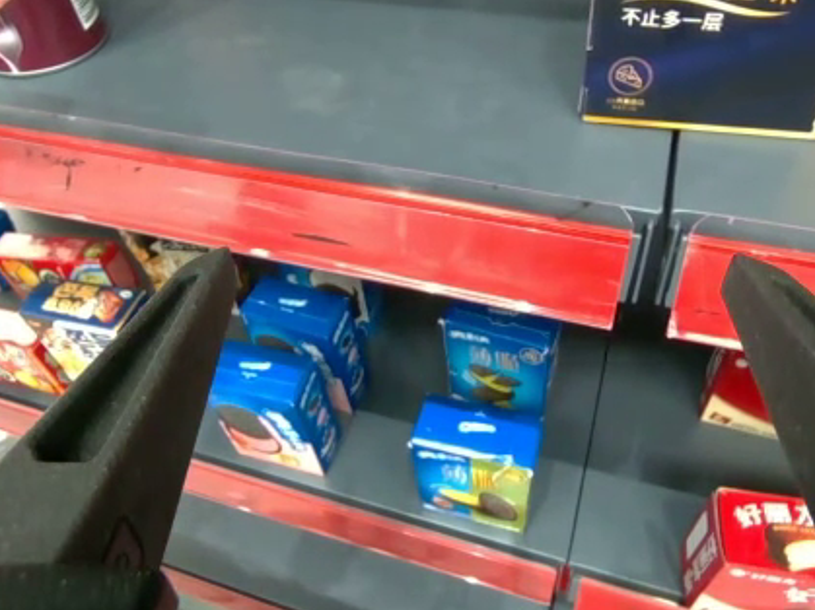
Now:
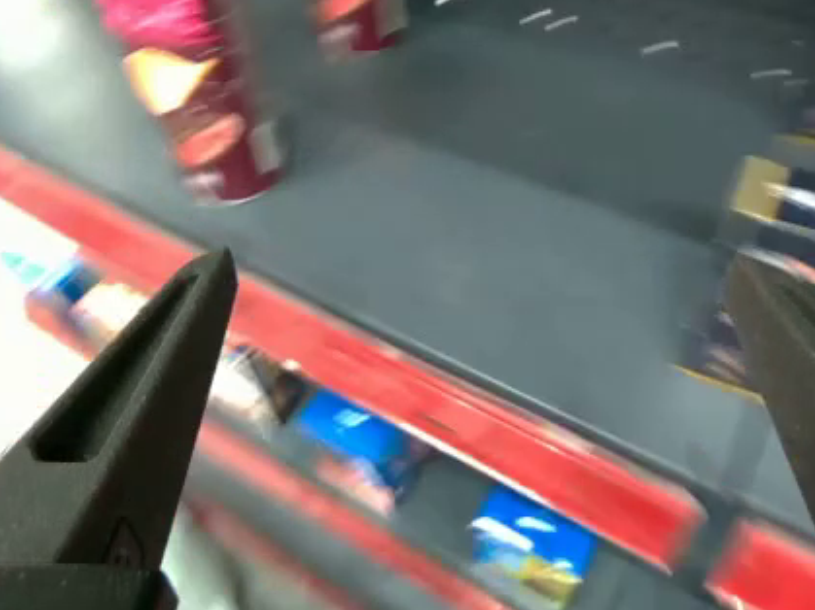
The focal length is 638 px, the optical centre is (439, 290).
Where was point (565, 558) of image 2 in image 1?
[512, 454]
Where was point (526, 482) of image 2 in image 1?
[438, 278]
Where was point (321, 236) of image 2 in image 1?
[161, 82]
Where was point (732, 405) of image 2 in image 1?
[645, 138]
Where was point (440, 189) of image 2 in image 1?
[294, 25]
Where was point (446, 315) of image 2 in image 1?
[316, 122]
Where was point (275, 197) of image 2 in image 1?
[104, 58]
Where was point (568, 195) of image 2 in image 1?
[436, 8]
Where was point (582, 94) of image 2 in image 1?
out of view
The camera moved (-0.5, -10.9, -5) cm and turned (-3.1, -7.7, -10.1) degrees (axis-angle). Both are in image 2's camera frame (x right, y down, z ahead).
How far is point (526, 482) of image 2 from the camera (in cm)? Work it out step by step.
Same point in image 1: (438, 278)
Lens distortion: small
With the camera's turn undone = (438, 278) rotated by (3.1, 7.7, 10.1) degrees = (529, 251)
Disparity in y = 251 − 482 = -231 px
Pixels from centre = 251 − 290 = -39 px
Depth = (focal length × move down − pixels from centre × move ahead) ÷ disparity = (638 × (-10.9) − (-39) × (-5)) ÷ (-231) = (-6954.2 − 195) ÷ (-231) = -7149.2 ÷ (-231) = 30.9 cm
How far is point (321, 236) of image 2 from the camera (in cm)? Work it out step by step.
Same point in image 1: (161, 82)
Lens distortion: small
With the camera's turn undone = (161, 82) rotated by (3.1, 7.7, 10.1) degrees = (295, 16)
Disparity in y = 16 − 236 = -220 px
Pixels from centre = 16 − 290 = -274 px
Depth = (focal length × move down − pixels from centre × move ahead) ÷ disparity = (638 × (-10.9) − (-274) × (-5)) ÷ (-220) = (-6954.2 − 1370) ÷ (-220) = -8324.2 ÷ (-220) = 37.8 cm
